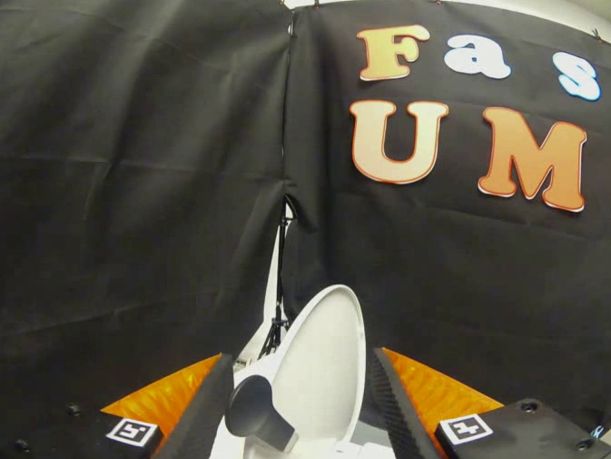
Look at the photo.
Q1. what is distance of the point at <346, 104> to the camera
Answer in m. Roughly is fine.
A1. Depth: 1.16 m.

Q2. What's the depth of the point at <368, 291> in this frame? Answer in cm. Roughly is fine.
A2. It's about 120 cm away.

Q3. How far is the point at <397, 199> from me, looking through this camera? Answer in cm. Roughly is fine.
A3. That's 108 cm.

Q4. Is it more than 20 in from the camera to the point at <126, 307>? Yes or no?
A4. Yes.

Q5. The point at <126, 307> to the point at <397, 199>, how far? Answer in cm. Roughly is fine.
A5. The distance is about 104 cm.

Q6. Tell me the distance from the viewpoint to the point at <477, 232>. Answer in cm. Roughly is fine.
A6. Estimated at 91 cm.

